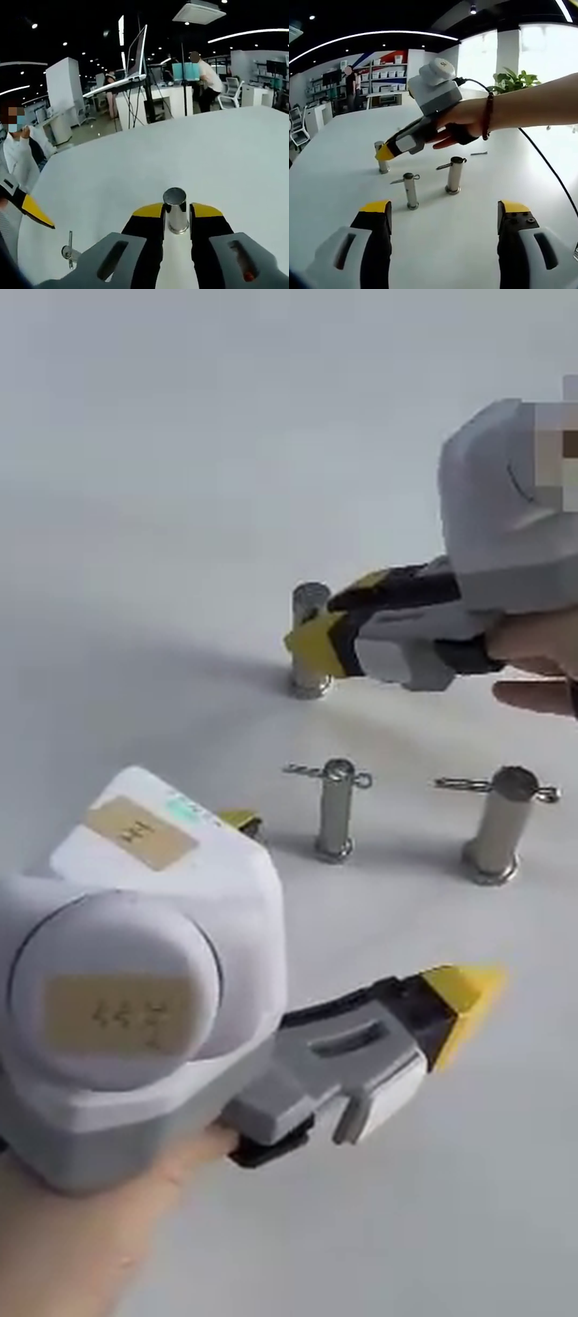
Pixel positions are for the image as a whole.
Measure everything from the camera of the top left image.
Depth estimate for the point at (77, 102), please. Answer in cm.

357.1

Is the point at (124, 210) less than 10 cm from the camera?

Nope.

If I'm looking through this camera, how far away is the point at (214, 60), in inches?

165.3

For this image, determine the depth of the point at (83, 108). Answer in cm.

393.6

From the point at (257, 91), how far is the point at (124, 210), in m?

3.349

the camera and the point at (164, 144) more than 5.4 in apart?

Yep.

